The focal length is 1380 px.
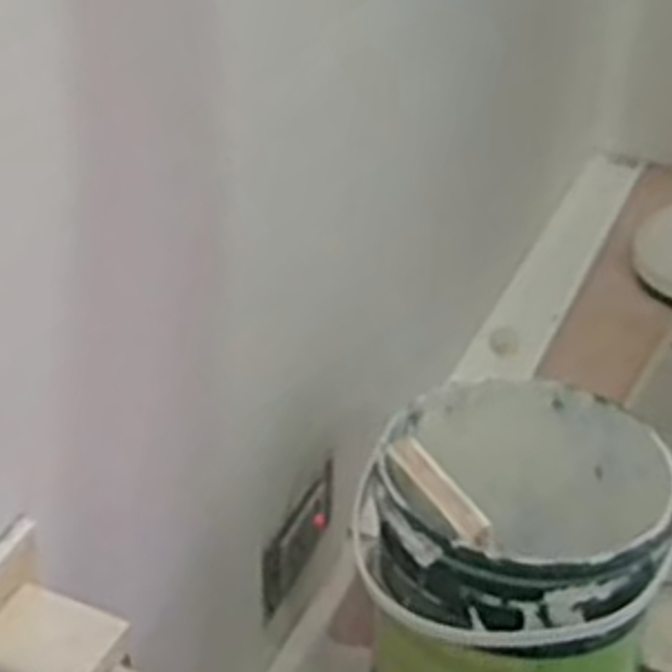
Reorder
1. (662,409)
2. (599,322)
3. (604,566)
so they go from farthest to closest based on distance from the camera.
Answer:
1. (599,322)
2. (662,409)
3. (604,566)

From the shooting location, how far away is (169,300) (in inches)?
27.72

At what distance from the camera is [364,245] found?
962 millimetres

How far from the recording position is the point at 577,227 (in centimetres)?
139.0

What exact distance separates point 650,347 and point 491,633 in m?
0.703

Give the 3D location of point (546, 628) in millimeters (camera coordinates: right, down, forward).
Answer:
(118, 166, 792)

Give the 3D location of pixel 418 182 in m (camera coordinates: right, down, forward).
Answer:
(0.057, -0.109, 0.994)

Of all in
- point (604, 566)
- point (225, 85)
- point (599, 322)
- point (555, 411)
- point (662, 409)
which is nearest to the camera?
point (225, 85)

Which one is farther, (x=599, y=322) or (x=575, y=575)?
(x=599, y=322)

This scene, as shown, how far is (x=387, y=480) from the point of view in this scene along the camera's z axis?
32.44 inches

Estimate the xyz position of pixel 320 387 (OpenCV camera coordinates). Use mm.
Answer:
(-11, 35, 961)

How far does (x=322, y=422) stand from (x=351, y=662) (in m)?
0.176

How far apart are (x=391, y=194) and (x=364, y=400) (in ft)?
0.497

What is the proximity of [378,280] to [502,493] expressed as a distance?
172 mm

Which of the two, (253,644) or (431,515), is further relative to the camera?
(253,644)

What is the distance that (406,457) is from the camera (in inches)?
32.50

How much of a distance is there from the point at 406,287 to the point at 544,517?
193 mm

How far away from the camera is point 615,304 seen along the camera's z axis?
1.436 meters

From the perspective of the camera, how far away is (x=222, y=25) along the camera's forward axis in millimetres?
682

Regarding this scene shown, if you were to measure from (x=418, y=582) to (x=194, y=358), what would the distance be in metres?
0.189

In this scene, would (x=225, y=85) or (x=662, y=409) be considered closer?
(x=225, y=85)

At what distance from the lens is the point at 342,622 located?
1.024 metres

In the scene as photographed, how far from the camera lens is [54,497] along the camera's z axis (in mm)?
608
